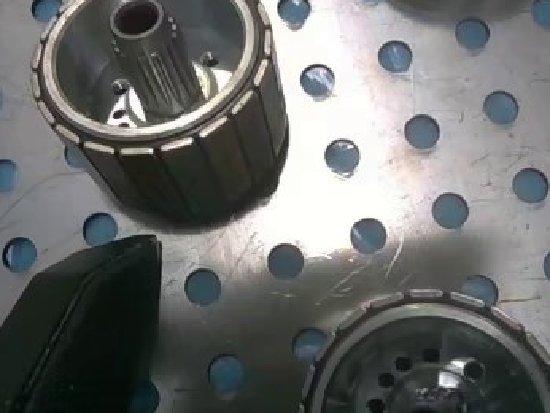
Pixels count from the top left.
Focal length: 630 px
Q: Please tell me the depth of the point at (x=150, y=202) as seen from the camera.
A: Close to 105 mm.
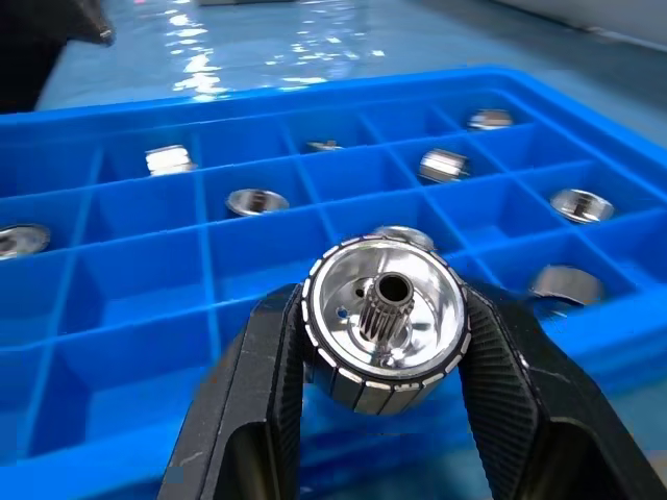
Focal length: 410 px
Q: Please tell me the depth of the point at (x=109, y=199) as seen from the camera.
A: Close to 207 mm.
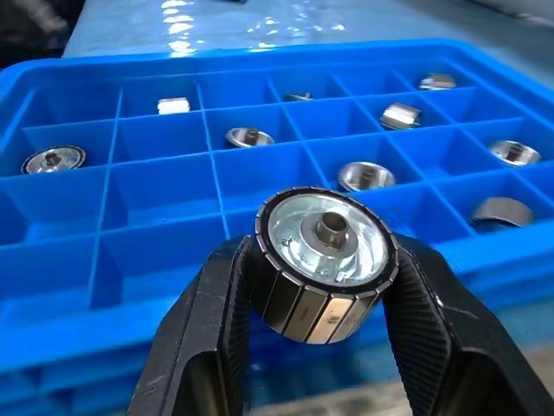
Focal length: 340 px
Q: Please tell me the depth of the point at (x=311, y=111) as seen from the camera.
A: Close to 238 mm.
